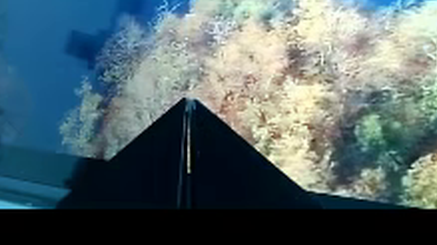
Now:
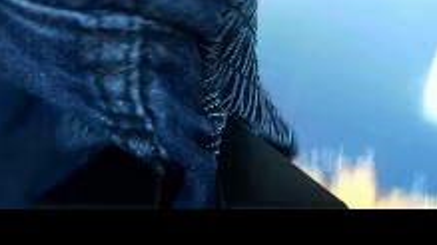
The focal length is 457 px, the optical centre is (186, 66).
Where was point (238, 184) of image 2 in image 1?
on the gripper
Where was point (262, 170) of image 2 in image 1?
on the gripper
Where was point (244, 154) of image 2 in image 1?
on the gripper
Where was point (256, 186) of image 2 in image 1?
on the gripper
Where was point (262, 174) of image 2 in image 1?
on the gripper
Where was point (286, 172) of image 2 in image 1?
on the gripper
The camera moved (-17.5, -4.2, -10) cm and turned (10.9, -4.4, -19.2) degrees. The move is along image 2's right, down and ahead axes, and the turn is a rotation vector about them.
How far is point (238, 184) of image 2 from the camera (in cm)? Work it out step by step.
In image 1: it moves with the camera, so can't triangulate
Depth ≈ 10.9 cm
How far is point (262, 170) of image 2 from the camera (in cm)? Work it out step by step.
In image 1: it moves with the camera, so can't triangulate
Depth ≈ 10.8 cm
